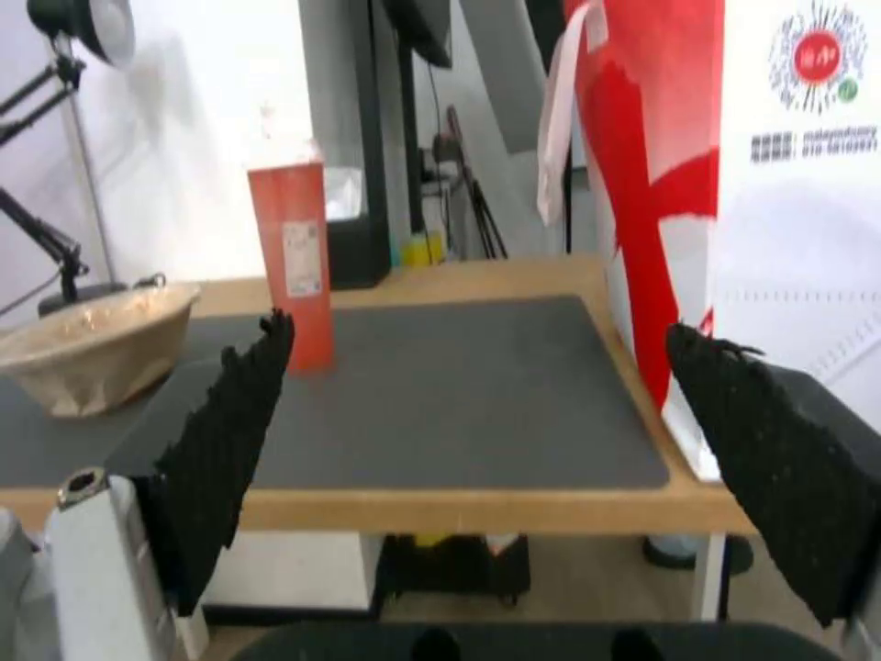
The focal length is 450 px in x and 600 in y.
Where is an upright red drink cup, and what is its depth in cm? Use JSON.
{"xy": [294, 265], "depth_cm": 47.1}
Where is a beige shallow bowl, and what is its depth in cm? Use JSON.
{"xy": [92, 343], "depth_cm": 42.0}
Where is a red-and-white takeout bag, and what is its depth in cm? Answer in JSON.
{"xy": [735, 184], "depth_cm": 26.4}
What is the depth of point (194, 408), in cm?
8.2
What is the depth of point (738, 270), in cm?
27.1
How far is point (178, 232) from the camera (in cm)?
102.0
